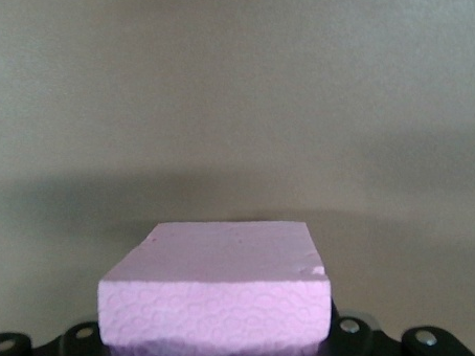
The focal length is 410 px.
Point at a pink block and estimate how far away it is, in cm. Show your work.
Position in the image: (234, 287)
Edge pixels: (98, 288), (328, 285)
Span in pixels = √((328 - 98)² + (288 - 285)²) = 230 px
True span ≈ 6.0 cm
Depth = focal length × true span / span in pixels = 410 × 6.0 / 230 = 10.7 cm
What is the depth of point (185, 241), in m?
0.149
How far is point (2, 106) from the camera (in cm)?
22.4
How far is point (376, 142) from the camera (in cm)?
20.5
